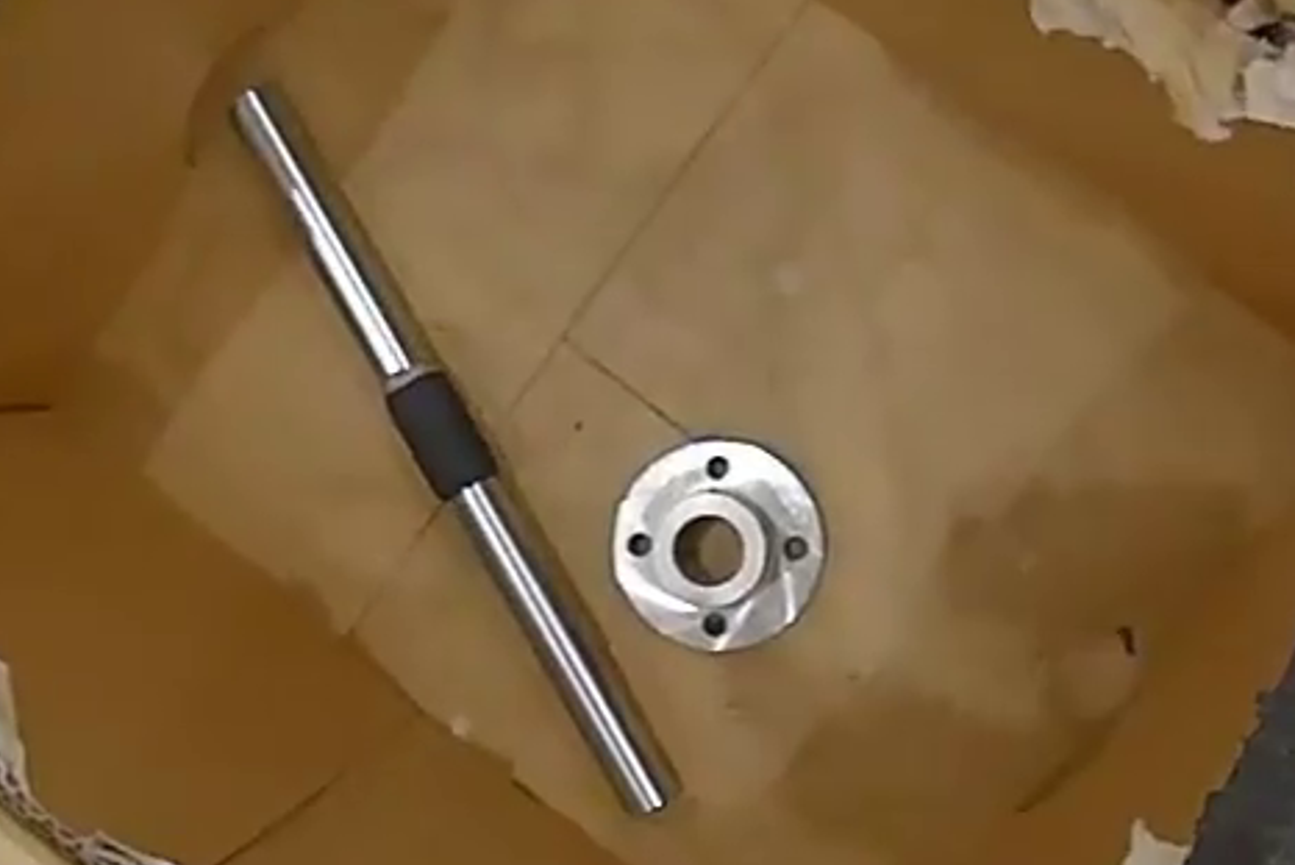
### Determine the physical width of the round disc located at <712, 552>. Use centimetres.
5.9 cm

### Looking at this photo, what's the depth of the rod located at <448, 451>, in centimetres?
36.8 cm

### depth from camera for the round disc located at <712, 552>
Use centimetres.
36.7 cm

